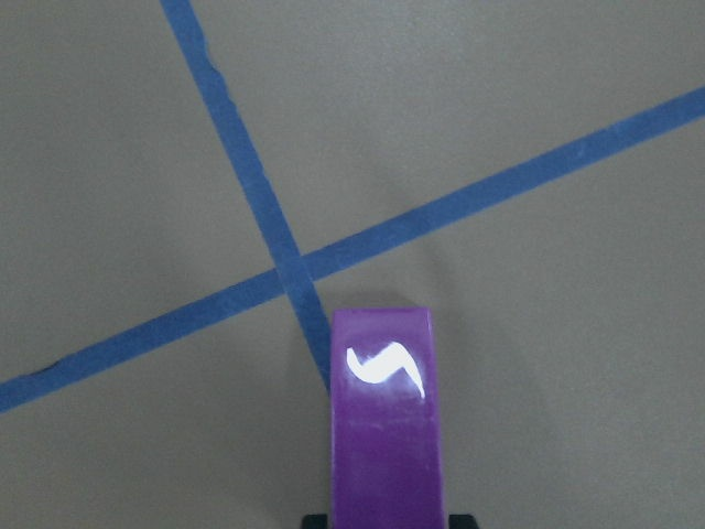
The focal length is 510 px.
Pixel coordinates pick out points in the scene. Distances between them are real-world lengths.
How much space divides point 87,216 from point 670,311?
8.16 inches

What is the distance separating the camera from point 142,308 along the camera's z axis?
182mm

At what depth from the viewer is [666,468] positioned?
0.569 feet

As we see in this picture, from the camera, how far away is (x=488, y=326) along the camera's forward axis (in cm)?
17.8

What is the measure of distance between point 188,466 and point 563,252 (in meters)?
0.150

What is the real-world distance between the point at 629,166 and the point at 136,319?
0.181 meters

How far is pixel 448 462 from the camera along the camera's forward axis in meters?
0.176

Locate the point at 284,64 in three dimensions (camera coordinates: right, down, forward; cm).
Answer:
(-2.5, -7.3, 18.4)

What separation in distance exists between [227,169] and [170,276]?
0.142 ft

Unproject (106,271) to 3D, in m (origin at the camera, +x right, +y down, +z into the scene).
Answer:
(-0.088, 0.001, 0.183)

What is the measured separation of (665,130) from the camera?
0.179 m

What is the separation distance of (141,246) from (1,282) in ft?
0.173

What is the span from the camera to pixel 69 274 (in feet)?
0.601

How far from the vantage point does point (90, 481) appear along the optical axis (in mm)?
180

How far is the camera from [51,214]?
0.605 ft

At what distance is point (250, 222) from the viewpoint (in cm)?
18.2

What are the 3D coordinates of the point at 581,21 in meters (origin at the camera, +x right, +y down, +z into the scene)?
(0.081, -0.087, 0.181)

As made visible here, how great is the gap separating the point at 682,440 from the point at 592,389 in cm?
3.5
